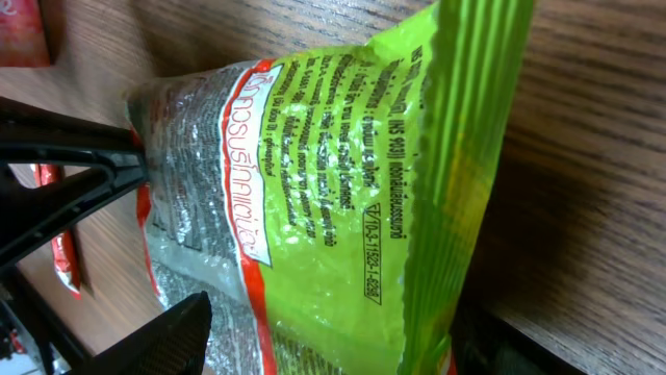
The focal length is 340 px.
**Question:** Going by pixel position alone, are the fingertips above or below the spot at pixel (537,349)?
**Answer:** Above.

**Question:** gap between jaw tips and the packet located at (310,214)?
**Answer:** 1.5 in.

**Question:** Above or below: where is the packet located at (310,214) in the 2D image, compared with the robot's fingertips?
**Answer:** Above.

